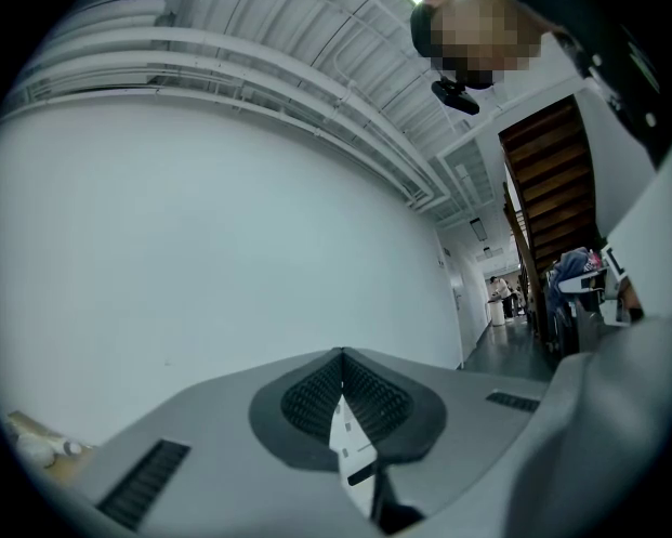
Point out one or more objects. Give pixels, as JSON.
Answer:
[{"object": "ribbed ceiling", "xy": [315, 54]}]

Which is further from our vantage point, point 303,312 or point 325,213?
point 325,213

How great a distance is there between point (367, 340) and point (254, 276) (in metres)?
0.695

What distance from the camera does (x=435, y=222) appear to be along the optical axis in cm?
248.5

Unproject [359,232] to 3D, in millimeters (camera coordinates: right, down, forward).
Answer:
(173, -268, 1160)

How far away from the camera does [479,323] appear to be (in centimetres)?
284.5

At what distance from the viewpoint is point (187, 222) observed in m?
0.528

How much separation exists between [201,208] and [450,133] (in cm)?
218.7

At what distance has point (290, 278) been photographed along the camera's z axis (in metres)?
0.744

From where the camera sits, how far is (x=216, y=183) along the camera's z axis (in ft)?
2.123

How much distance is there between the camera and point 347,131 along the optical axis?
52.30 inches

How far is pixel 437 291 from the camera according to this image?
1.711 m

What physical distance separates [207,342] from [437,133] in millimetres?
2403

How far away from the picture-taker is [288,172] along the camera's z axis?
94.0cm

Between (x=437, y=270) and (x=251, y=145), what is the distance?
2.281 metres

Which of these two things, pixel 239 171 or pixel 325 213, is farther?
pixel 325 213

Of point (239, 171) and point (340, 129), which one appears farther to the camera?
point (340, 129)

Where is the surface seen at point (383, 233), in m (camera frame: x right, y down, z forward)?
(0.409, -0.307, 1.351)
